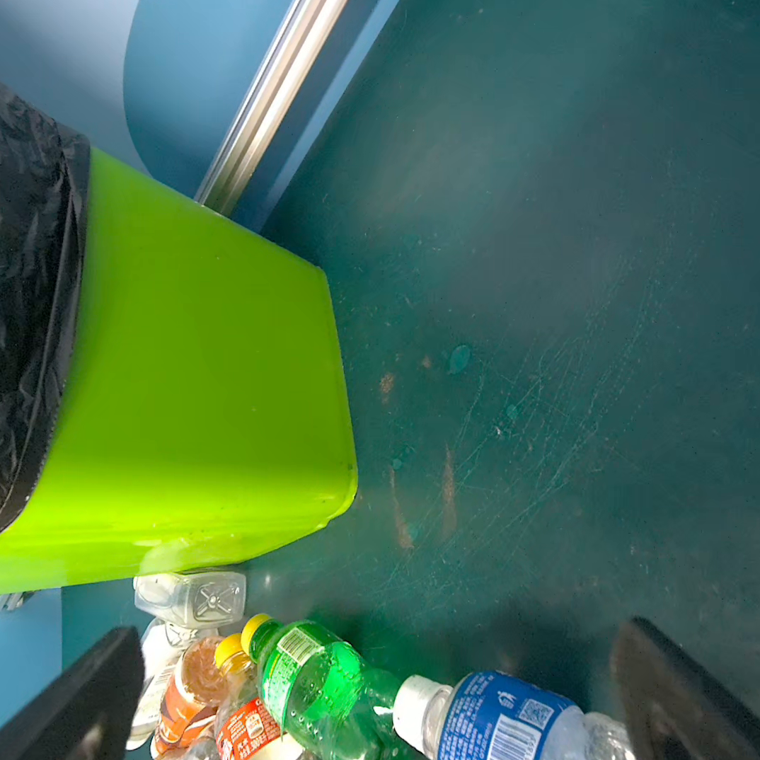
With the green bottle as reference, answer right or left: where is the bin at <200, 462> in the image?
left
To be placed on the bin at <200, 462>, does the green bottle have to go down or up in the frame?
up
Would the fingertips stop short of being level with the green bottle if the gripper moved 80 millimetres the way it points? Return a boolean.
true
